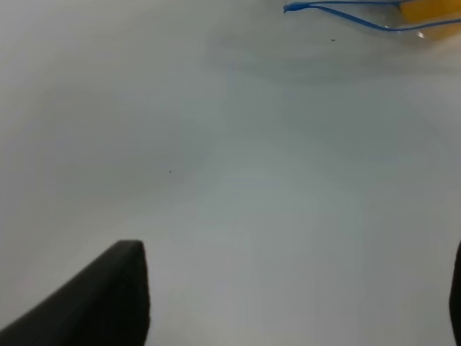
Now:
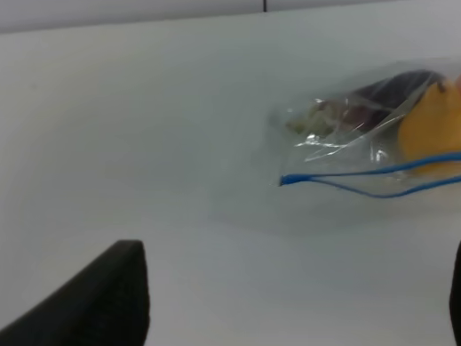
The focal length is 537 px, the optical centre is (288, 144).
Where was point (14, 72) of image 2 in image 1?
out of view
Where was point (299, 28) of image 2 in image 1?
out of view
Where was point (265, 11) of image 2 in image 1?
out of view
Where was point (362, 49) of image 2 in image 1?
out of view
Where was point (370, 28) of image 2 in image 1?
out of view
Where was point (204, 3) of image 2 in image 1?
out of view
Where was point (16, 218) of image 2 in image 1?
out of view
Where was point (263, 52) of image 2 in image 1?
out of view
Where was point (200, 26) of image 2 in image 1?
out of view
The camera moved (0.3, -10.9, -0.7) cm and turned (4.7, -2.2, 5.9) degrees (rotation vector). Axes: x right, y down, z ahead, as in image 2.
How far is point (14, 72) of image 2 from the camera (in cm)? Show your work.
In image 1: out of view, so can't triangulate
Depth ≈ 59.9 cm
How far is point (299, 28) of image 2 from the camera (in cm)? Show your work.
In image 1: out of view, so can't triangulate
Depth ≈ 64.9 cm
